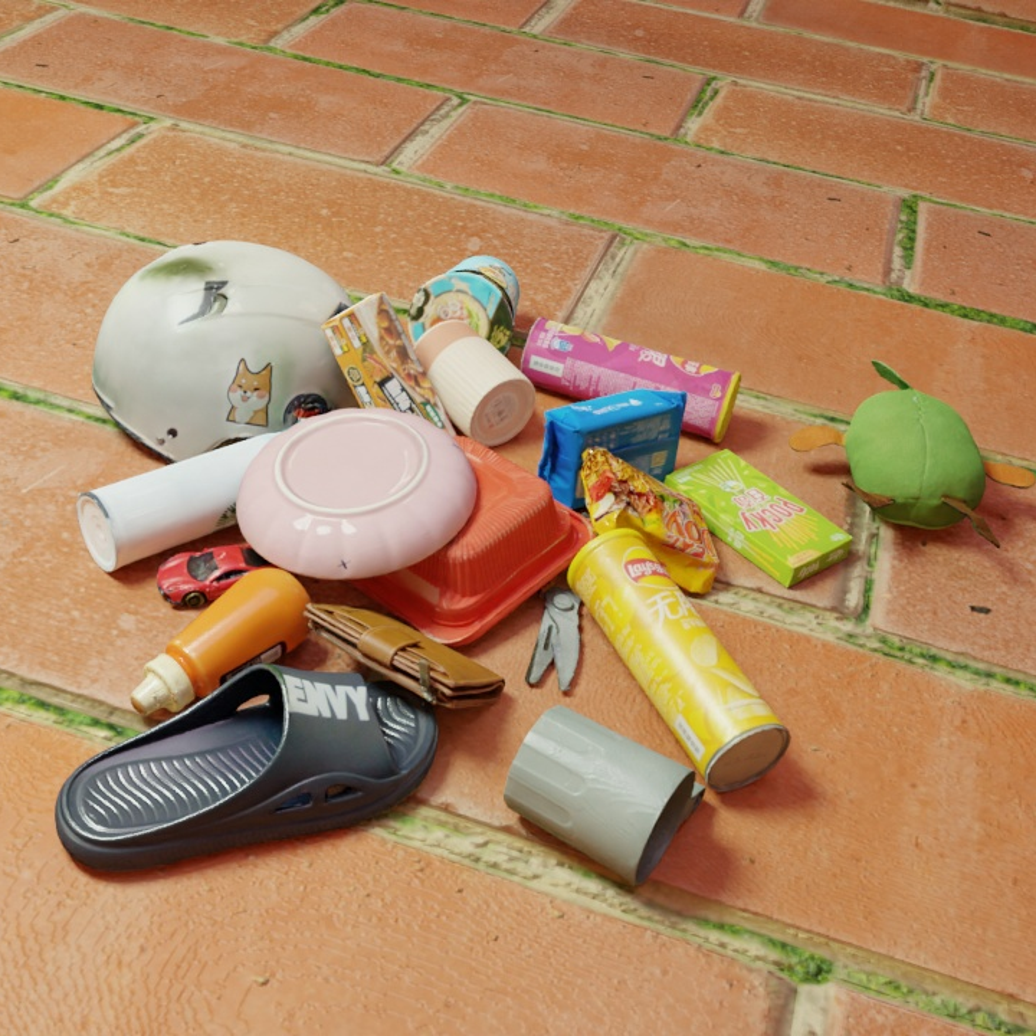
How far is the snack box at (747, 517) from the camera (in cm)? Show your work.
Endpoints: (684, 467), (827, 567)
Physical size ~ 15.8 cm
Size in the image = sqrt((827 - 684)**2 + (567 - 467)**2) = 174 px
Focal length ~ 1320 px
Depth = focal length * physical size / size in the image = 1320 * 15.8 / 174 = 119.9 cm
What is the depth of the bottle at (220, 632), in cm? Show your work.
Endpoints: (130, 700), (305, 589)
Physical size ~ 15.2 cm
Size in the image = sqrt((305 - 130)**2 + (700 - 589)**2) = 207 px
Depth = focal length * physical size / size in the image = 1320 * 15.2 / 207 = 96.9 cm
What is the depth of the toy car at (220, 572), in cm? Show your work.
Endpoints: (163, 598), (247, 544)
Physical size ~ 8.0 cm
Size in the image = sqrt((247 - 163)**2 + (598 - 544)**2) = 100 px
Depth = focal length * physical size / size in the image = 1320 * 8.0 / 100 = 105.6 cm
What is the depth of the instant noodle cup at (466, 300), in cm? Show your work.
Endpoints: (407, 309), (517, 309)
Physical size ~ 11.4 cm
Size in the image = 517 - 407 = 110 px
Depth = focal length * physical size / size in the image = 1320 * 11.4 / 110 = 136.8 cm
